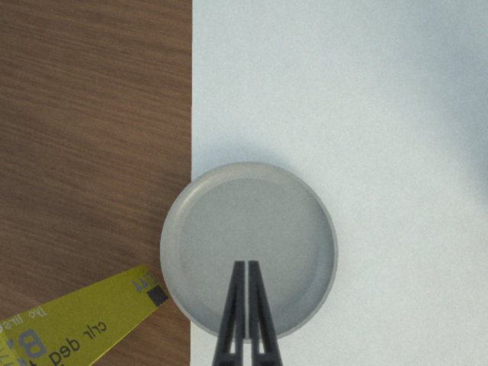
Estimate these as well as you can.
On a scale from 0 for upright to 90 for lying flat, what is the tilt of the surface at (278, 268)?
about 90°

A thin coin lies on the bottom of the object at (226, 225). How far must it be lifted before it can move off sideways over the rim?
about 0.4 inches

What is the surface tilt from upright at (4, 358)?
about 90°

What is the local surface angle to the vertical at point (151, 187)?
about 90°

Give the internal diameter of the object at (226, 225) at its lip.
about 5.6 inches

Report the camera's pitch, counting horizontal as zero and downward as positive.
about 82°

